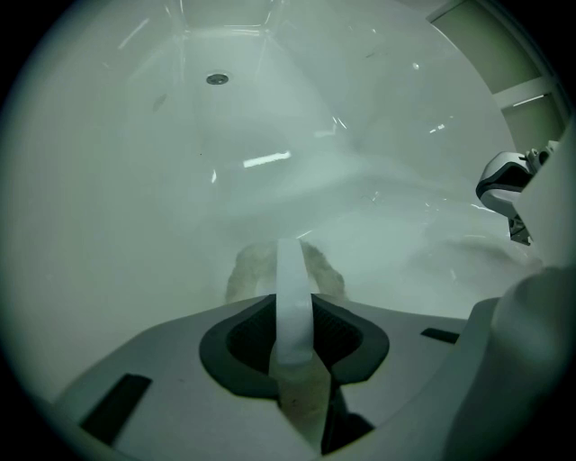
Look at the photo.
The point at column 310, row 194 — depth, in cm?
It's 31.2 cm away.
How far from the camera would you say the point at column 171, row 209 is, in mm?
Its depth is about 199 mm.
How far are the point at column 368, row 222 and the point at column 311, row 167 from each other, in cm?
Around 20.5 cm.
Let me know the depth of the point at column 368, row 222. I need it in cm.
Somewhere near 32.4 cm.
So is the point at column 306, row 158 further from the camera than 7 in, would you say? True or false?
true
